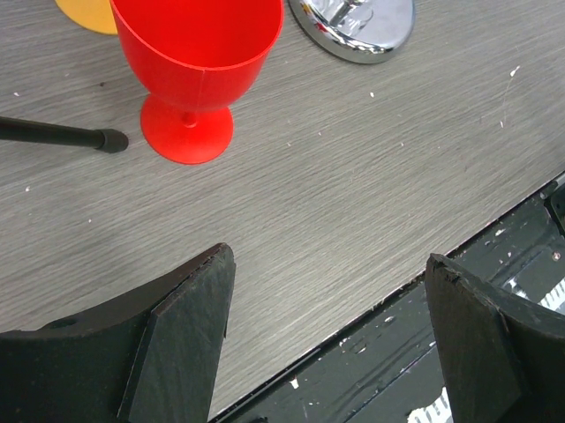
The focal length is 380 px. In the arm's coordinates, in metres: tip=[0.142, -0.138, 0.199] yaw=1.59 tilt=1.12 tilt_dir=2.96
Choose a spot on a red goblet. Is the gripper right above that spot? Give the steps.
Red goblet: pixel (197, 43)
Going straight down, the gripper lands at: (243, 277)
Gap right in the picture ~ -0.054 m
Gap up in the picture ~ 0.149 m
Picture right, in the arm's axes = (cos(yaw), sin(yaw)) = (cos(1.59), sin(1.59)) = (-0.019, 1.000)
Picture up, in the arm's axes = (-sin(yaw), cos(yaw)) = (-1.000, -0.019)
Move = gap right * picture right + gap up * picture up = -0.054 * (-0.019, 1.000) + 0.149 * (-1.000, -0.019) = (-0.148, -0.057) m
Goal = tip + move = (0.142, -0.138) + (-0.148, -0.057) = (-0.006, -0.195) m
Length of the move = sqrt((-0.148)**2 + (-0.057)**2) = 0.159 m
Lined up (within 0.02 m)? 0.159 >= 0.02, so no
